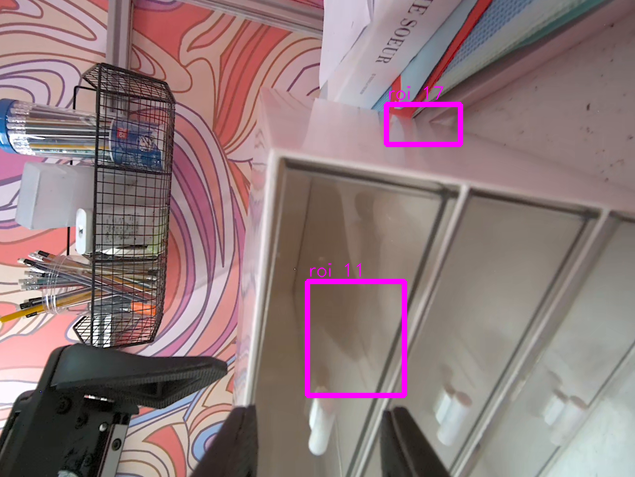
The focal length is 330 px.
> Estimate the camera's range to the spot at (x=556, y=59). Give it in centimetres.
16.6 centimeters.
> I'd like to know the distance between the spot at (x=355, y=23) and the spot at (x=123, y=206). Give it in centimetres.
38.4 centimeters.
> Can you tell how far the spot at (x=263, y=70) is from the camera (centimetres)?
62.7 centimeters.
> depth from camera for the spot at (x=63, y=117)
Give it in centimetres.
45.6 centimeters.
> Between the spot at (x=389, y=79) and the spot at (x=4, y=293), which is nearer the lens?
The spot at (x=389, y=79).
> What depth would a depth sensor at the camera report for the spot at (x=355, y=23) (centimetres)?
26.0 centimeters.
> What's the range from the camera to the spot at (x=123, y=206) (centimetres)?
46.9 centimeters.
